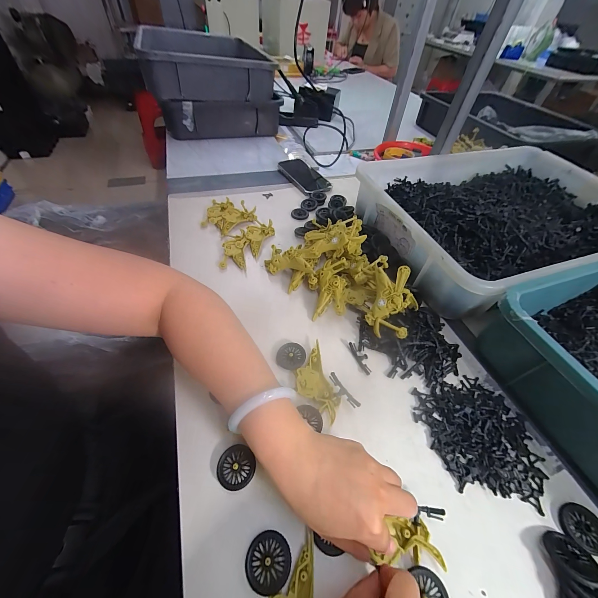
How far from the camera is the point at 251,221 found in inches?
20.65

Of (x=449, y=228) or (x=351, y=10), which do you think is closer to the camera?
(x=449, y=228)

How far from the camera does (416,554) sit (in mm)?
229

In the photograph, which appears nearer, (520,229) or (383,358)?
(383,358)

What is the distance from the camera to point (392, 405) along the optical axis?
1.037 ft

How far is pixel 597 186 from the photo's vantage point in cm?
54.1

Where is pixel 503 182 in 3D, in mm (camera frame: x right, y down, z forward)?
(453, -258, 570)

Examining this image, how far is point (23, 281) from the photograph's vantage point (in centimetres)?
19.4

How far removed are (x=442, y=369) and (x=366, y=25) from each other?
2075 mm

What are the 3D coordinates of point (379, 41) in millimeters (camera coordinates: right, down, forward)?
(483, -1545, 1544)

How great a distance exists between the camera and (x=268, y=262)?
1.439 feet

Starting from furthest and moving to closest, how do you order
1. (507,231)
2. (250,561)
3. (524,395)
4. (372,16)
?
(372,16) → (507,231) → (524,395) → (250,561)

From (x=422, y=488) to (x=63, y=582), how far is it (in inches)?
14.41

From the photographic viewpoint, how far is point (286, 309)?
0.398 metres

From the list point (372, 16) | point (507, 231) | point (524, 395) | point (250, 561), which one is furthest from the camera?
point (372, 16)

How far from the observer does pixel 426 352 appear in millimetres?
344

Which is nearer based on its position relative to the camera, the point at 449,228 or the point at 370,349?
the point at 370,349

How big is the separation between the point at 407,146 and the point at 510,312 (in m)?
0.685

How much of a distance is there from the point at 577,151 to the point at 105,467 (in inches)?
48.56

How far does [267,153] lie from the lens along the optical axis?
75.2cm

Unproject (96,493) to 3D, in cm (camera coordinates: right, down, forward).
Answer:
(-23.1, 22.1, 29.3)

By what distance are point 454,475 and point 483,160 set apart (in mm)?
644

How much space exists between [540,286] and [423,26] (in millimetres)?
613
